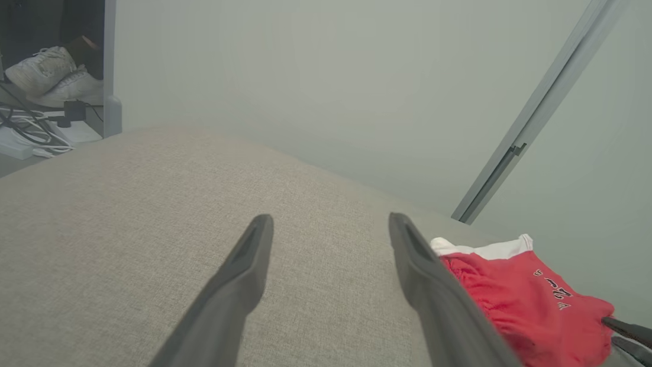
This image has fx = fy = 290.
greater camera distance (the point at 131,191, the point at 121,336) = point at 131,191
larger camera distance the point at 613,4 or the point at 595,253 = point at 595,253
depth reading for the point at 634,30 (meters) = 0.583
